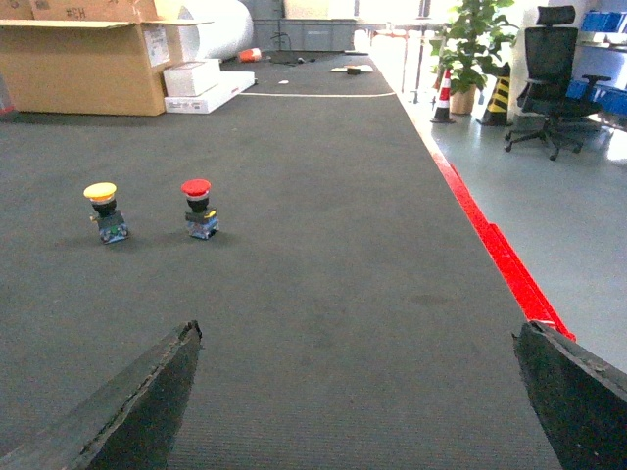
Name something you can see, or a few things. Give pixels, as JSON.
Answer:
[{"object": "potted plant", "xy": [470, 50]}, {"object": "office chair", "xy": [549, 79]}]

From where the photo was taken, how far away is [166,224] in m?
0.601

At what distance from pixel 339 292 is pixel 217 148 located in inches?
23.83

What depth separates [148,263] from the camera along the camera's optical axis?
1.675 ft

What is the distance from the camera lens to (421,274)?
498mm

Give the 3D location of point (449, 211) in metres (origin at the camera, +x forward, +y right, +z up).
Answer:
(0.660, 0.216, 0.054)

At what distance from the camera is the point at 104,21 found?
1066 mm

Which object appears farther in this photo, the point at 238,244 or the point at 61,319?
the point at 238,244

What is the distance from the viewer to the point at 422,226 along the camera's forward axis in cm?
61.2

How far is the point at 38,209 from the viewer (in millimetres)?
645

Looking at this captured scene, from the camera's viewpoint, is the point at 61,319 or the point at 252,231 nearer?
the point at 61,319

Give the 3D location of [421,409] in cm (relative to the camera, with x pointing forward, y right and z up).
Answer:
(33.4, 8.6, -14.2)

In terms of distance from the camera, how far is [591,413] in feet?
0.252

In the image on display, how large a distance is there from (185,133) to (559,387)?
107.6 cm

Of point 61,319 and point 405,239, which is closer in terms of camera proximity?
point 61,319

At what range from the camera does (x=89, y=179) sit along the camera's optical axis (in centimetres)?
75.9

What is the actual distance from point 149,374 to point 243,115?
47.85 inches

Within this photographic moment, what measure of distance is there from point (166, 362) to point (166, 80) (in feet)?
4.193
